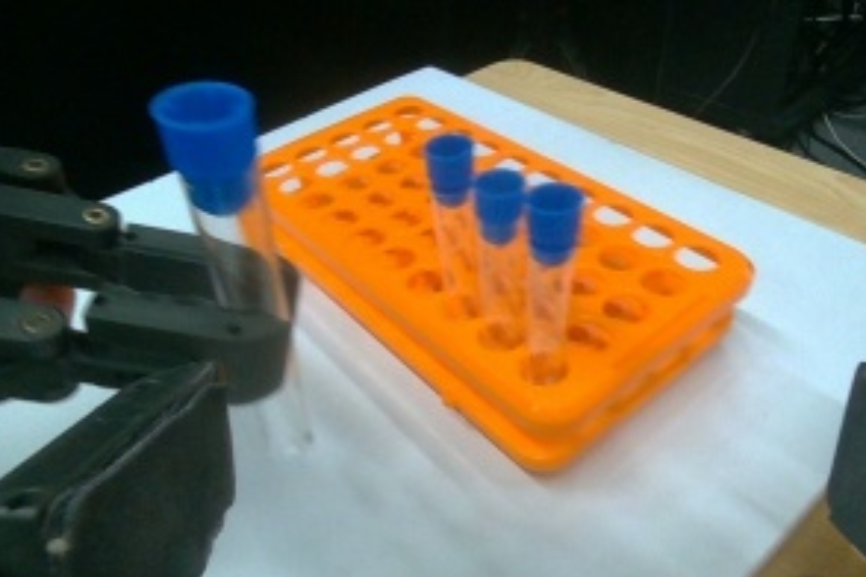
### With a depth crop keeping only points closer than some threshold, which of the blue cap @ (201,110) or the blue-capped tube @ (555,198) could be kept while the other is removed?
The blue cap.

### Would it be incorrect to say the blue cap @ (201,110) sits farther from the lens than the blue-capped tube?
Yes.

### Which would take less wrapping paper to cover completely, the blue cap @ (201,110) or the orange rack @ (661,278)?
The blue cap.

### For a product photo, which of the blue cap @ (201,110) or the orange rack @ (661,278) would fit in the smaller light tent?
The blue cap.

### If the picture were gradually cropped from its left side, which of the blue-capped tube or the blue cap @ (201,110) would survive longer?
The blue-capped tube.

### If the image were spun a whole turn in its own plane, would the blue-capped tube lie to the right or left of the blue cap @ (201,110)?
Right.

